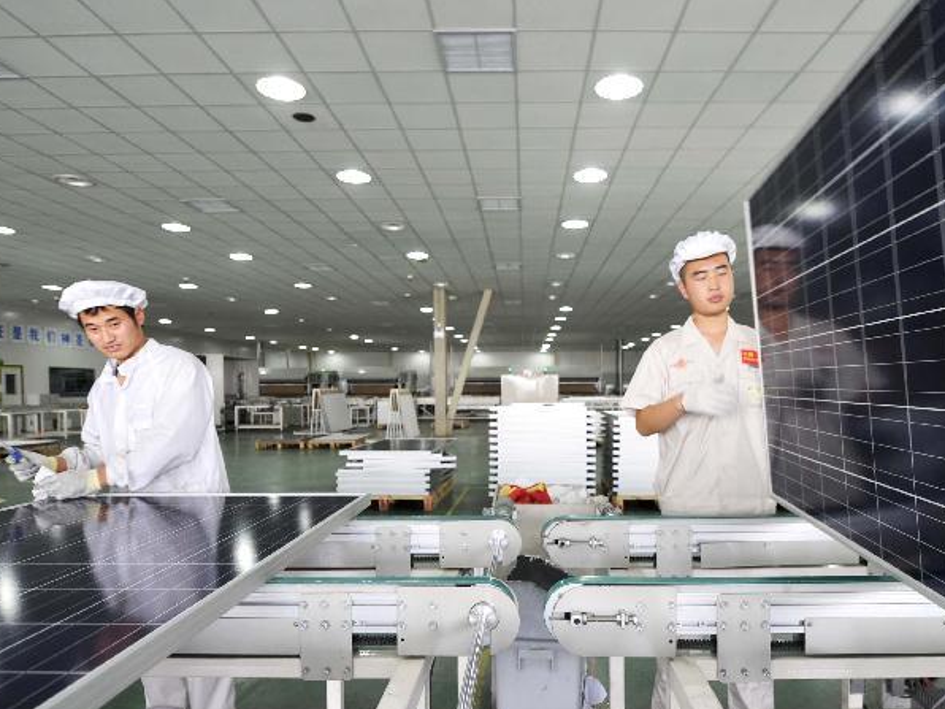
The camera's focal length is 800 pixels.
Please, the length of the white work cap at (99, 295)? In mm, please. 337 millimeters.
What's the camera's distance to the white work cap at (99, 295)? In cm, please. 306.3 centimeters.
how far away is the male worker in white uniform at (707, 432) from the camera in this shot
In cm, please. 279.3 centimeters.
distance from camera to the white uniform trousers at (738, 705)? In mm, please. 2544 millimeters.
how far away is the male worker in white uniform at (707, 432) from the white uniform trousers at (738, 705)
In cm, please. 90.3 centimeters.
